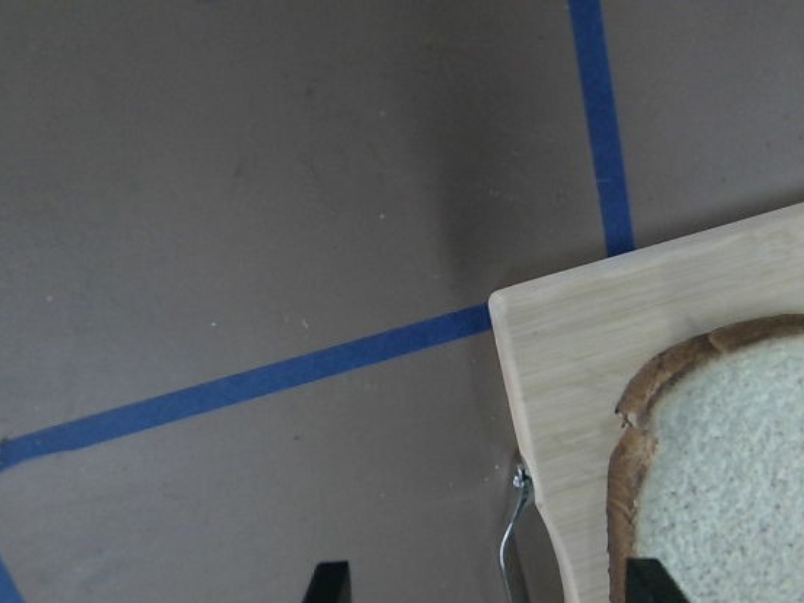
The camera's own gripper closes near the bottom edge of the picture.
* **the bread located at x=768, y=496 horizontal side vs hand:** right
* **the bread located at x=768, y=496 depth along approach from fingertips:** 8 centimeters
